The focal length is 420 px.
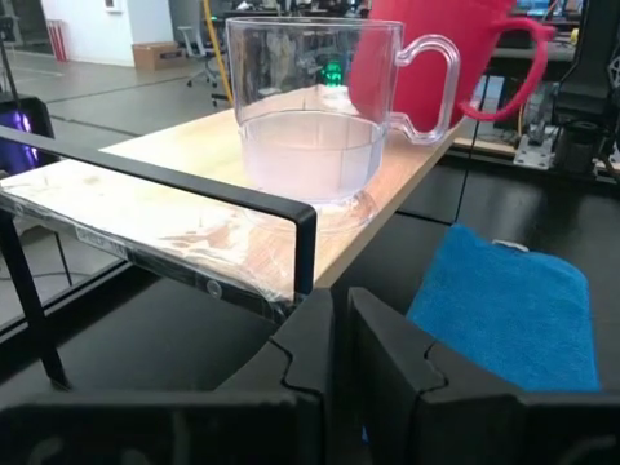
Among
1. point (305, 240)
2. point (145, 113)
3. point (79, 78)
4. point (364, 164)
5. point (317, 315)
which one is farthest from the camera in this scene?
point (79, 78)

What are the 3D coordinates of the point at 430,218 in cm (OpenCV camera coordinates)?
(15.1, -1.7, 52.9)

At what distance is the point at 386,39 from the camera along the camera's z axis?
15.9cm

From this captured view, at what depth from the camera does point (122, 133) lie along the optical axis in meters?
3.486

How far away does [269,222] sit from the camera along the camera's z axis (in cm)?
19.1

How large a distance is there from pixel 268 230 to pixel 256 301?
0.142ft

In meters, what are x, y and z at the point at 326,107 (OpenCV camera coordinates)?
(0.006, -0.047, 0.158)

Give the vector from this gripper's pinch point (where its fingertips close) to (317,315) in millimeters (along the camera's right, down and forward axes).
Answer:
(-7, -3, -23)

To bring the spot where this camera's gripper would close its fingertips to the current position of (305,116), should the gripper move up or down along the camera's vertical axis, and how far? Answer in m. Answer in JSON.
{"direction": "up", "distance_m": 0.064}

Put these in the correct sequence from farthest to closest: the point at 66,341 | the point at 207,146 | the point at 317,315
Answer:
the point at 66,341, the point at 207,146, the point at 317,315

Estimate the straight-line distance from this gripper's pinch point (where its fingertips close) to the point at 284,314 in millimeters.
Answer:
40

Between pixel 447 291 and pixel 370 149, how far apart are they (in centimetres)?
24.5

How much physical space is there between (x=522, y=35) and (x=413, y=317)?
978 millimetres

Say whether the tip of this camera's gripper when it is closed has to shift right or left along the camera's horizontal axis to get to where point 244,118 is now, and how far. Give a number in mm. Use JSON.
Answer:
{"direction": "left", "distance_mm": 35}

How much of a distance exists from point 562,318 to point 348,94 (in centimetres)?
30.7

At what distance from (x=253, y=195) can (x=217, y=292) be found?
0.045 meters

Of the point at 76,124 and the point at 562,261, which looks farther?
the point at 76,124

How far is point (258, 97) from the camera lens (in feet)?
0.528

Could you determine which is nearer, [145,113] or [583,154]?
[583,154]

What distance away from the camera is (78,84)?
4.924 metres

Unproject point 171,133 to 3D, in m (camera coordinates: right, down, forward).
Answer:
(-0.106, -0.075, 0.317)

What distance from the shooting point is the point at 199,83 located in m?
5.278

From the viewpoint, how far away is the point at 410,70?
0.185 m

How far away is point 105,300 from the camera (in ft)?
1.211

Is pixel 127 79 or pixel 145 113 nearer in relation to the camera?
pixel 145 113

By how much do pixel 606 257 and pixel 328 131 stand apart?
435mm

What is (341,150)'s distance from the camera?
6.65 inches
